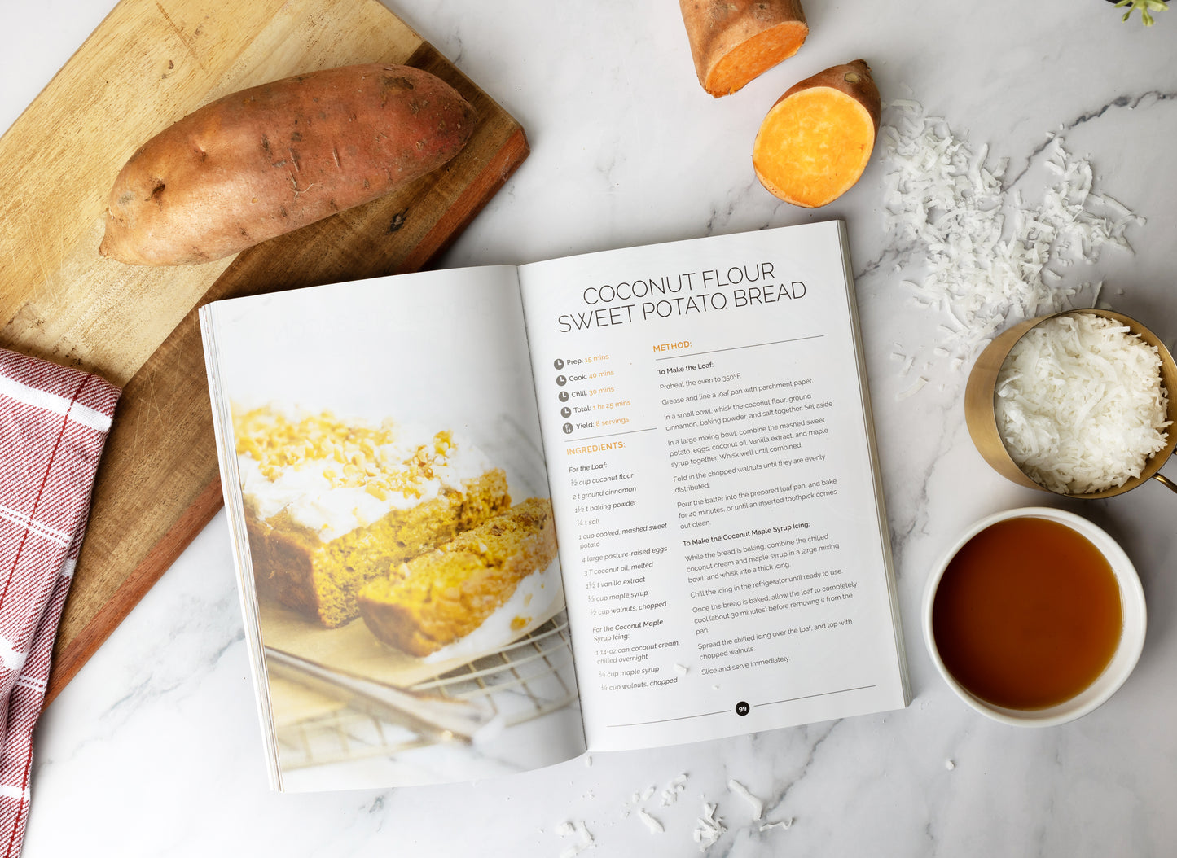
Input: How far is the bowl of honey seen at (1034, 615) from me, looking through this camera?
A) 21.0 centimeters
B) 12.0 centimeters
C) 36.7 centimeters
D) 64.1 centimeters
Output: C)
Input: distance camera the open cookbook seen at (553, 509)
A) 38.1 centimeters
B) 23.2 centimeters
C) 14.1 centimeters
D) 62.6 centimeters
Output: A)
Input: What distance is there between the open cookbook seen at (553, 509) and the cookbook left page seen at (394, 528)?
A) 7.3 centimeters
B) 25.0 centimeters
C) 46.4 centimeters
D) 13.5 centimeters
Output: A)
Input: So how far away from us is the cookbook right page seen at (714, 486) in this picture?
A) 38.1 centimeters
B) 71.7 centimeters
Output: A)
Input: How far does the camera sit from the cookbook left page seen at (394, 528)?
A) 24.7 centimeters
B) 35.9 centimeters
Output: B)
Input: How far is the bowl of honey seen at (1034, 615) located from the cookbook right page seen at (714, 486)?
A) 15.4 centimeters
B) 8.7 centimeters
Output: A)
Input: Measure point (578, 211) to point (927, 466), straight line.
A) 20.7 centimeters
B) 13.8 centimeters
C) 9.2 centimeters
Output: A)
